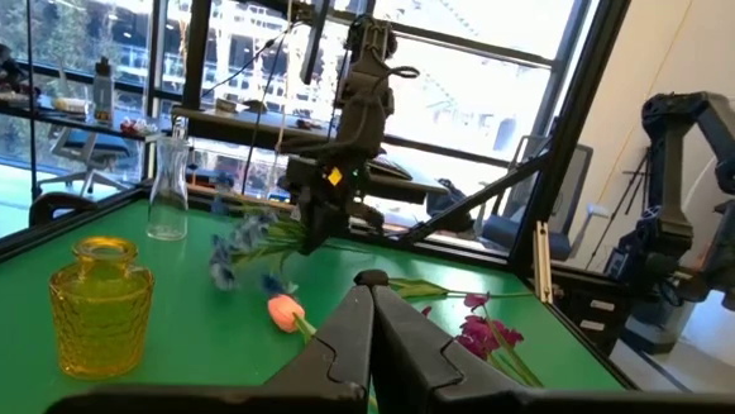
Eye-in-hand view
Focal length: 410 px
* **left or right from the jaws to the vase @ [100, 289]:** left
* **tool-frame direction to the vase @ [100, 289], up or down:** down
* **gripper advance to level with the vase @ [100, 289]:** 0.17 meters
